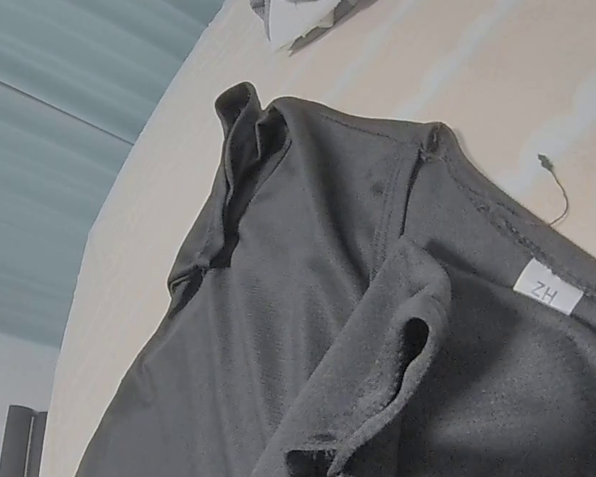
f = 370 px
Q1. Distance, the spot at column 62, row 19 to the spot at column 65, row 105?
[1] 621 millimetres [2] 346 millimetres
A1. 2

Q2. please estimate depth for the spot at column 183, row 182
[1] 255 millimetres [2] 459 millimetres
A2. 2

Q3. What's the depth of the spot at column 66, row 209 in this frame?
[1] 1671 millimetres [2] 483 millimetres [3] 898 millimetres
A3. 1

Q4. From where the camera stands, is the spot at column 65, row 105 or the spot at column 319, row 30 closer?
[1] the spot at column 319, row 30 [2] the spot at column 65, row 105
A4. 1

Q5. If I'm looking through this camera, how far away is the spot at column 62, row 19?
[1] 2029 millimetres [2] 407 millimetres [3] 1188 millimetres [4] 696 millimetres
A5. 3

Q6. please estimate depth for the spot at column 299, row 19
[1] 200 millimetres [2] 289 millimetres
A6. 2

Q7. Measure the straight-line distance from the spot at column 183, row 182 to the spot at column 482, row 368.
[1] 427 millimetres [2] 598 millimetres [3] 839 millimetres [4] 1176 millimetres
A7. 1

